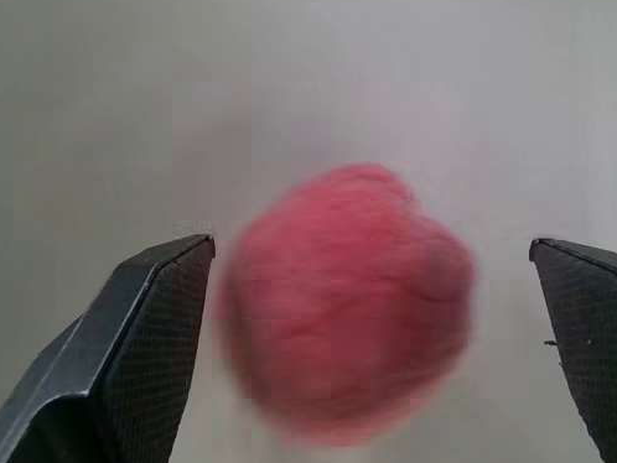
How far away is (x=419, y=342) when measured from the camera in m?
0.094

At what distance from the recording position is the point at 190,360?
8.6 centimetres

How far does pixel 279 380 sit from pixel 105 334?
39mm

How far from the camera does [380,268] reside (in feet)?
0.303

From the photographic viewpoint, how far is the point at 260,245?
3.80 inches

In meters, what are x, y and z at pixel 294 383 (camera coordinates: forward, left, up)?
(0.092, 0.003, -0.028)

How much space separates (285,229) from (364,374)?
31mm

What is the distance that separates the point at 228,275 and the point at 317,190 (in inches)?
1.11

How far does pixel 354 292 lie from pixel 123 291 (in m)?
0.036

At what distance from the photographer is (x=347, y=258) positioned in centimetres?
9.2

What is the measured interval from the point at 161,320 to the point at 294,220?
32 mm

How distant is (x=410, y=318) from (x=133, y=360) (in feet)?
0.166

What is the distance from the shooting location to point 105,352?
0.201 ft

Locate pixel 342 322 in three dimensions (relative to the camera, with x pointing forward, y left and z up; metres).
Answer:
(0.091, -0.006, -0.017)

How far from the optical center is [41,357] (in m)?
0.062

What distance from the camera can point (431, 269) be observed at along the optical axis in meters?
0.097

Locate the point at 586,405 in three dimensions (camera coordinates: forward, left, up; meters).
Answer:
(0.080, -0.047, -0.029)

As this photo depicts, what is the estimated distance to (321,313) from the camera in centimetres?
9.0

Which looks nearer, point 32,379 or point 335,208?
point 32,379

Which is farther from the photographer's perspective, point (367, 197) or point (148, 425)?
point (367, 197)

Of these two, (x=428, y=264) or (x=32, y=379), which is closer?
(x=32, y=379)
